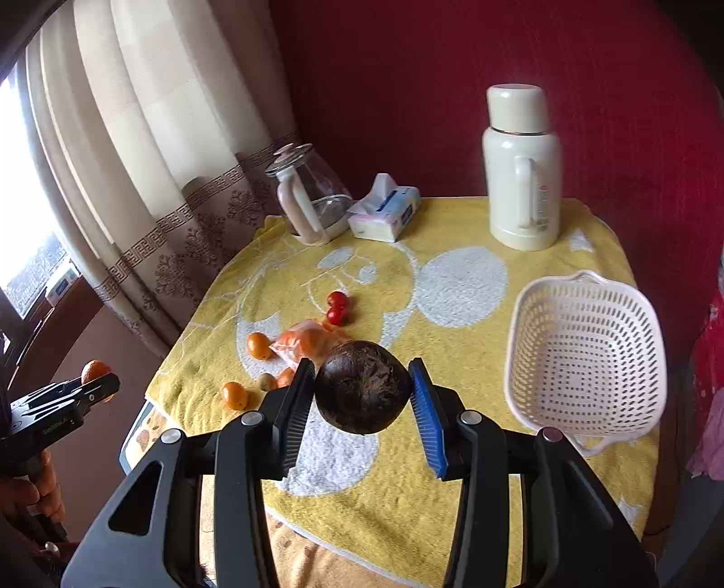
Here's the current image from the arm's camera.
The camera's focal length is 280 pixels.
Can you tell how far the spot at (315, 240) is from the camera?
20 inches.

Are the camera and the spot at (459, 205) separated by more than 10 inches? Answer yes or no.
Yes.

Please tell me whether the spot at (316, 238) or the spot at (250, 197) is farther from the camera.
The spot at (250, 197).

